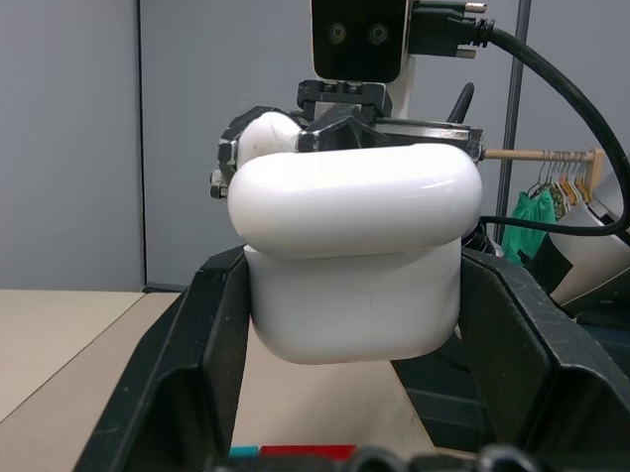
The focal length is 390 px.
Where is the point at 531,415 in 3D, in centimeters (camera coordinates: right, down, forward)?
(3.6, 3.0, 6.5)

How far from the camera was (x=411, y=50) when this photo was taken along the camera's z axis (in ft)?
0.549

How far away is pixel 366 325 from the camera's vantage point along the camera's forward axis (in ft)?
0.288

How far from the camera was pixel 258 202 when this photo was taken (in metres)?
0.072

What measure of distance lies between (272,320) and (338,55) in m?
0.124

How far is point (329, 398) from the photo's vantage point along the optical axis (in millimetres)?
414

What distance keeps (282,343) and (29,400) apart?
45.7 cm

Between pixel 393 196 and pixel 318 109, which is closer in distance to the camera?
pixel 393 196

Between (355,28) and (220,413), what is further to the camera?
(355,28)

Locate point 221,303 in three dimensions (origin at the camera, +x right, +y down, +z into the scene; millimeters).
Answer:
(-17, 13, 72)

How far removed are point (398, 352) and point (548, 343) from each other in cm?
3.4

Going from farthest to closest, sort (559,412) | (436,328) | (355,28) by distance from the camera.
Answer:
(355,28), (436,328), (559,412)

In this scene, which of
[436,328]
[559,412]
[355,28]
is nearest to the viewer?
[559,412]

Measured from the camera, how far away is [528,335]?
0.207ft

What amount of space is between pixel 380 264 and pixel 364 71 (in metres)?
0.110

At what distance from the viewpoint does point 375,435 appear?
35.5 centimetres

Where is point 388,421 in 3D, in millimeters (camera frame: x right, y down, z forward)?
(71, 180, 374)

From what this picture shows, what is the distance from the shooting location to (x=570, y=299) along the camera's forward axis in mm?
304

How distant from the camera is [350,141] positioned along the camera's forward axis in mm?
110

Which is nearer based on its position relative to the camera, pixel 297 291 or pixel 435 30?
pixel 297 291

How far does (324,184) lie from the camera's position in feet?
0.237

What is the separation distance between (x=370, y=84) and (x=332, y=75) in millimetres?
20

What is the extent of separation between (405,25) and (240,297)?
5.15 inches
